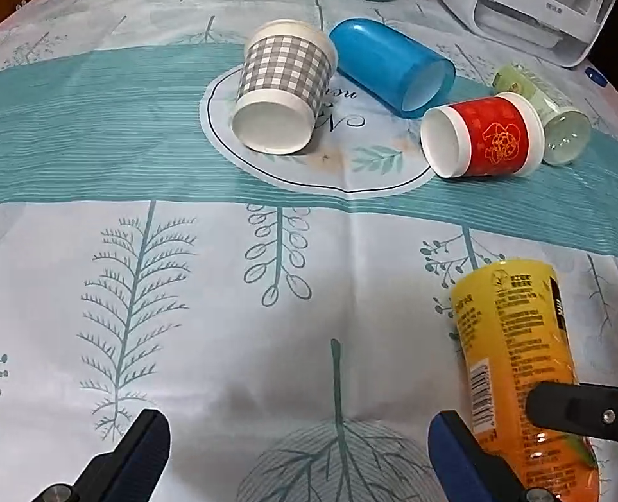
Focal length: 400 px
What's the camera's distance to the surface at <614, 345>, in centimetres? Use a full sentence.
=> Judging by eye, the surface at <614, 345> is 22.6 cm from the camera.
I need to know which of the surface at <484, 396> and the surface at <410, 327> is farther from the camera. Use a full sentence.
=> From the camera's viewpoint, the farther of the surface at <484, 396> and the surface at <410, 327> is the surface at <410, 327>.
distance the surface at <184, 431> and the surface at <253, 439>
(Unit: centimetres) Use a full sentence.
=> The segment joining the surface at <184, 431> and the surface at <253, 439> has a length of 3.3 cm.
